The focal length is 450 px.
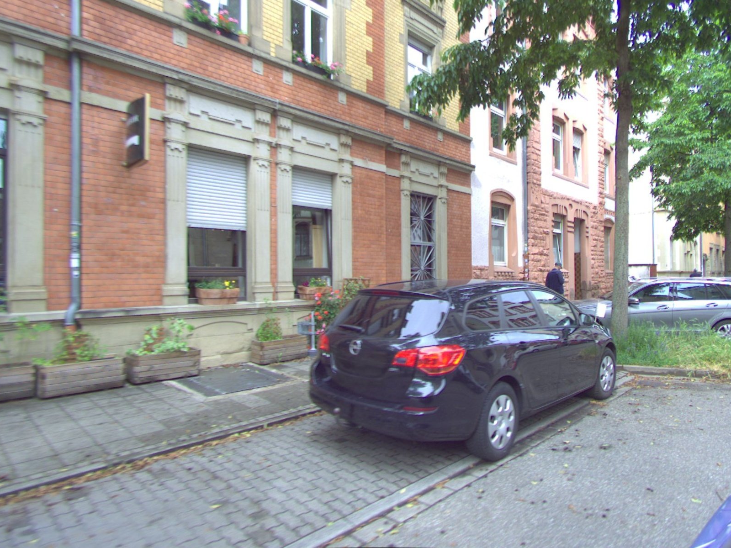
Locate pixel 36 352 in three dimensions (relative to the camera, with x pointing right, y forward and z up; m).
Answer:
(-4.10, 5.83, -0.95)

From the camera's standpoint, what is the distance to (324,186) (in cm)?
910

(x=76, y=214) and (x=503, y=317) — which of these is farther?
(x=76, y=214)

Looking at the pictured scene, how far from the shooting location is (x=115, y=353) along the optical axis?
246 inches

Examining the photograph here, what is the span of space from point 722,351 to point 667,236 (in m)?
24.2

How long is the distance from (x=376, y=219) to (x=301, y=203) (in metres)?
1.86

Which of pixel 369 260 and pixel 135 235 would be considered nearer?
pixel 135 235

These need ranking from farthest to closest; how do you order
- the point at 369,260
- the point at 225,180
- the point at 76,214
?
the point at 369,260, the point at 225,180, the point at 76,214

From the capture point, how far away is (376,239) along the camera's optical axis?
386 inches

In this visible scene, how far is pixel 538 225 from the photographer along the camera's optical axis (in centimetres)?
1487

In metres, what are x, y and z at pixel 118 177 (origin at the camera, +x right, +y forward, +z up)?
(-3.39, 6.36, 1.28)

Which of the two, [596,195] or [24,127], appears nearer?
[24,127]

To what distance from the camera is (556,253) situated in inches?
662

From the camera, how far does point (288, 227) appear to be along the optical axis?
397 inches

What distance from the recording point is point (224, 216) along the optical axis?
7.68 metres

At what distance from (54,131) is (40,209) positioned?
3.28 feet

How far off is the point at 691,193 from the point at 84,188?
68.5 ft

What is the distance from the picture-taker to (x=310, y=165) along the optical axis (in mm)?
8600

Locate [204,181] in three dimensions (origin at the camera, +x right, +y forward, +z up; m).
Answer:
(-2.60, 7.42, 1.44)

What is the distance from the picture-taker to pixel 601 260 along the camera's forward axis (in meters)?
18.7

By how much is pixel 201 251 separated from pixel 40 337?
6.99m

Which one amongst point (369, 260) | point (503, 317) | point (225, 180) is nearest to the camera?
point (503, 317)

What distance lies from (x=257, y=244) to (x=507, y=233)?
30.3ft
